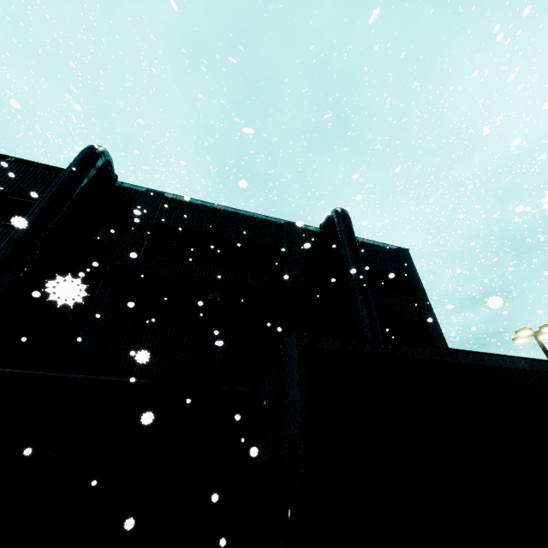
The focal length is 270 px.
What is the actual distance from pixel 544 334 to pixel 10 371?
2699cm

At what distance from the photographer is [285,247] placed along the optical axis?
1545cm

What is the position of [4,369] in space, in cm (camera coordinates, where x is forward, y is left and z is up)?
(844, 829, -294)

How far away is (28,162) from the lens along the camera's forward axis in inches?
539

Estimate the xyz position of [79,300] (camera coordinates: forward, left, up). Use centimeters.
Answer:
(129, 92, -13)

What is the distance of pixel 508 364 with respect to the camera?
4512mm

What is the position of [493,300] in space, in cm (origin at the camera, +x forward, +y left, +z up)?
(276, -221, -26)

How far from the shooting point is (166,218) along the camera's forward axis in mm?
14359

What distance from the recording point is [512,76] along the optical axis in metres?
7.51

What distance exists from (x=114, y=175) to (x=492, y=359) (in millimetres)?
17815

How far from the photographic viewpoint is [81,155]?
12.6 m

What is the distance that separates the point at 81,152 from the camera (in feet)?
41.9

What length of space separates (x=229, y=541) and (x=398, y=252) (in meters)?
16.9

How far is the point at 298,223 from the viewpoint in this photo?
4340mm

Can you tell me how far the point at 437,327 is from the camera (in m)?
15.1

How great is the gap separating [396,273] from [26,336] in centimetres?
1812

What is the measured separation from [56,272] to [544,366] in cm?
1483
